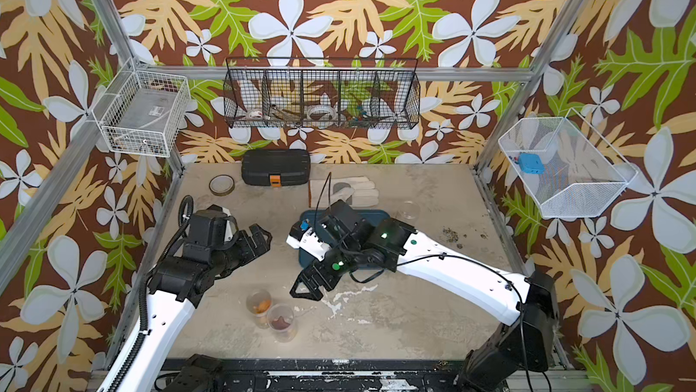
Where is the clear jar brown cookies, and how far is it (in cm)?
(283, 322), 79.4 cm
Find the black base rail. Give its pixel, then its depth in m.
(423, 383), 0.770 m
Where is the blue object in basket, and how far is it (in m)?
(531, 163), 0.877 m
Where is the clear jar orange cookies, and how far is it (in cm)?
(259, 304), 82.5 cm
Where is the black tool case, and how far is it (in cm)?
(279, 167), 115.1 cm
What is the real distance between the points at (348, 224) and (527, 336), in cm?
30.0
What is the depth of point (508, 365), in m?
0.530
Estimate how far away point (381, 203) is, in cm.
111.8
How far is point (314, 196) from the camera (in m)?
1.131
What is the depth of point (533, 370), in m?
0.462
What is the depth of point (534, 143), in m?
0.977
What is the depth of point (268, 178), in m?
1.120
